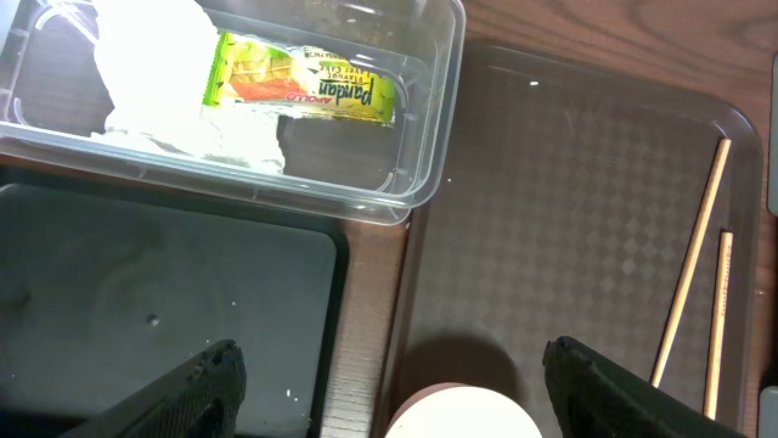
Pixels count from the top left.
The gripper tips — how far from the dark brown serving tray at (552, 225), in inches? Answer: 10.8 in
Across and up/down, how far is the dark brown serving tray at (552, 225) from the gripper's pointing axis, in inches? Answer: Right by 5.3 in, then down by 3.1 in
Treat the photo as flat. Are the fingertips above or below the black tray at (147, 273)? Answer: Below
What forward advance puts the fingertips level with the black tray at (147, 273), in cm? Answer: 17.4 cm
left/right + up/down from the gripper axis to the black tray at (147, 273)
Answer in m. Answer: Left by 0.182 m, then down by 0.092 m
